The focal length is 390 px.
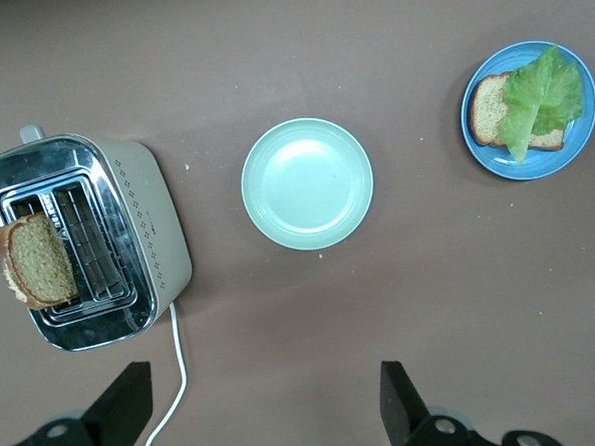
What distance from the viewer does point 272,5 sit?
0.57m

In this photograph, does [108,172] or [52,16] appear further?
[52,16]

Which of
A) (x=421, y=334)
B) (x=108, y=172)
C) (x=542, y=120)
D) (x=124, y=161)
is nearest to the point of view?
(x=108, y=172)

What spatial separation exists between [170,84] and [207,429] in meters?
0.58

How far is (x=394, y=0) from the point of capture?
568mm

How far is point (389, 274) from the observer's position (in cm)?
63.4

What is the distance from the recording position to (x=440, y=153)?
1.979 ft

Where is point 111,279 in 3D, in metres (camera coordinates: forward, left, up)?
(0.455, 0.220, -0.067)

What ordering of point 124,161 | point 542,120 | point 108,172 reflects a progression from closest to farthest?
1. point 108,172
2. point 124,161
3. point 542,120

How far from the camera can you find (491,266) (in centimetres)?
63.2

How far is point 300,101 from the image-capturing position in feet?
1.94

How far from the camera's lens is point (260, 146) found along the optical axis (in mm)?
580

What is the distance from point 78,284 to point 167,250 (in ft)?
0.38

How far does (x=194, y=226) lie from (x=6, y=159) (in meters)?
0.26

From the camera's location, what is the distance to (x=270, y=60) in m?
0.58

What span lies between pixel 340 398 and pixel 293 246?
286mm

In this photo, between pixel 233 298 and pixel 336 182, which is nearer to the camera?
pixel 336 182

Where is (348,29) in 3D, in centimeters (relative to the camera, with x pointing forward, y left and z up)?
(57.4, -7.6, 28.7)

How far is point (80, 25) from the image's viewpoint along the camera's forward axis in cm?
57.2

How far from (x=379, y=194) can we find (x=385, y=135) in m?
0.09

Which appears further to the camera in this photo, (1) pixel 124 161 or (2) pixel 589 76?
(2) pixel 589 76

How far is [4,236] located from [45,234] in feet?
0.14

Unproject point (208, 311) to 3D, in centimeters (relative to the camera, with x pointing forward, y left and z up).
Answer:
(64.4, 14.9, -14.7)
